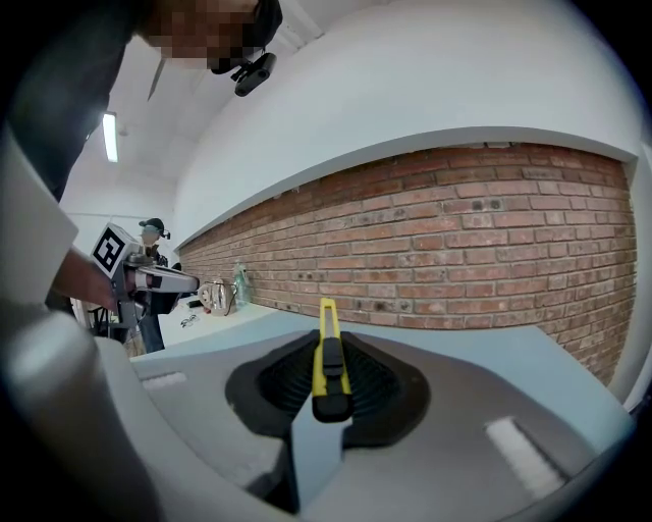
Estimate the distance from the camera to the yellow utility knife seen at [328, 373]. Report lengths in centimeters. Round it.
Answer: 6 centimeters
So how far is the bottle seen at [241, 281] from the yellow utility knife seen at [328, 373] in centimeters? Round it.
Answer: 101 centimeters
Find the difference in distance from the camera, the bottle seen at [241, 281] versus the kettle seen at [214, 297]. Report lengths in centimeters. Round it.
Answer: 17 centimeters
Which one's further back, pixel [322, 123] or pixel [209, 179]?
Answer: Pixel [209, 179]
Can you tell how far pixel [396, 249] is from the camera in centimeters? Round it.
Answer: 53 centimeters
